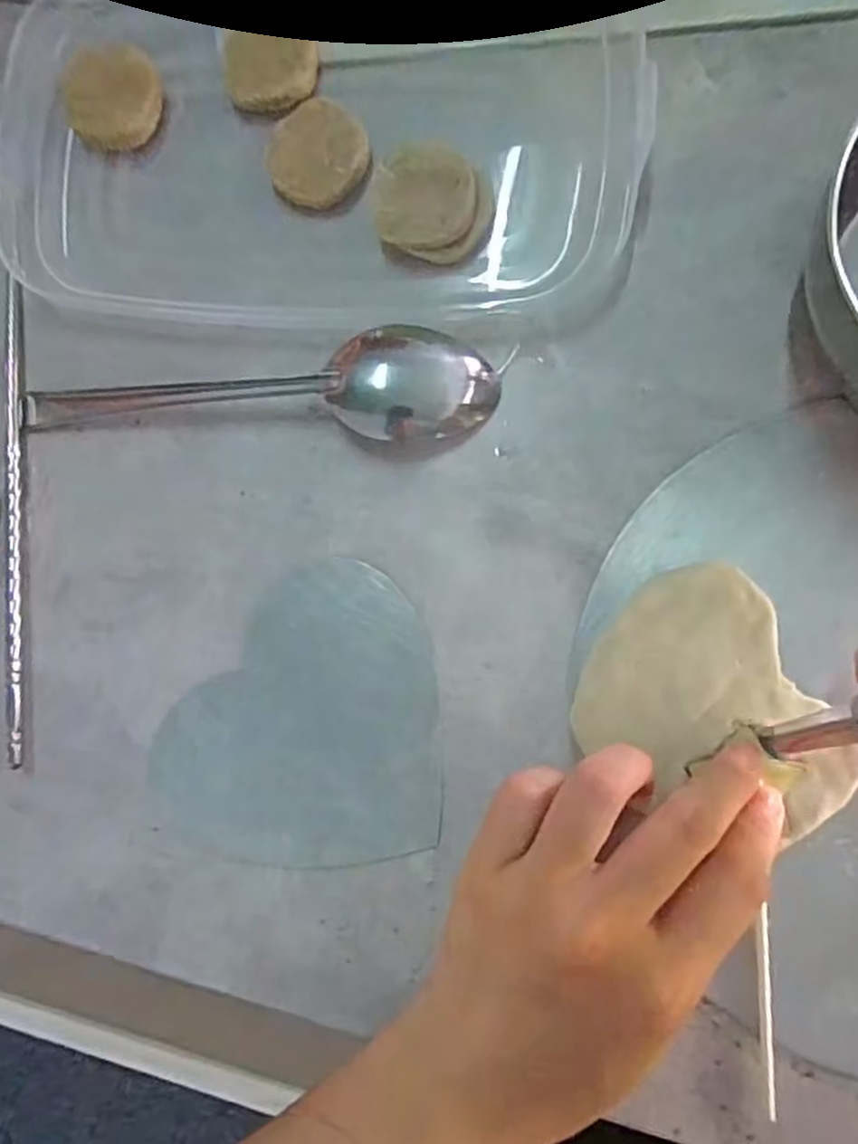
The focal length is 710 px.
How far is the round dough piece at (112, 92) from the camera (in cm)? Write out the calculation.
Endpoints: (112, 44), (112, 154)
Real size ~ 4.3 cm
Apparent size = 154 - 44 = 110 px
Depth = focal length * real size / apparent size = 710 * 4.3 / 110 = 27.8 cm
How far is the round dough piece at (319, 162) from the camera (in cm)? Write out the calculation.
Endpoints: (319, 96), (319, 212)
Real size ~ 4.3 cm
Apparent size = 212 - 96 = 116 px
Depth = focal length * real size / apparent size = 710 * 4.3 / 116 = 26.3 cm
